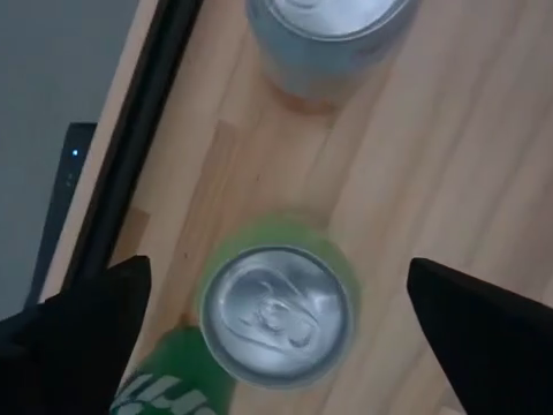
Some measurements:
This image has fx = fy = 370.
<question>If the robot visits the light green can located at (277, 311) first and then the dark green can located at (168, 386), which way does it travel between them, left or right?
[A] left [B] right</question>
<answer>A</answer>
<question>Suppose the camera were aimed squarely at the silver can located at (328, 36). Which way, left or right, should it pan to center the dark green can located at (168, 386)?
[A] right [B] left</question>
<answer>B</answer>
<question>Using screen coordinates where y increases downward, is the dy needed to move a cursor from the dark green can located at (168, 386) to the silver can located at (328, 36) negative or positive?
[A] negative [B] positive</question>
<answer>A</answer>
